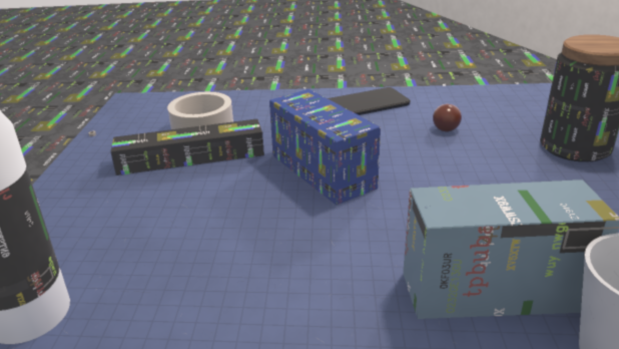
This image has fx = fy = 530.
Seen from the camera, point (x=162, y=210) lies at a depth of twenty-five inches.
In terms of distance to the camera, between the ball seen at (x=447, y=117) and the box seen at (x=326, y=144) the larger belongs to the ball.
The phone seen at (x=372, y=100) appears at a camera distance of thirty-four inches.
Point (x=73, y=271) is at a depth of twenty-one inches.
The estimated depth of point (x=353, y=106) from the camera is thirty-four inches.
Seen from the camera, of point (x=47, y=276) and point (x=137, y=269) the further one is point (x=137, y=269).
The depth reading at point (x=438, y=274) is eighteen inches.
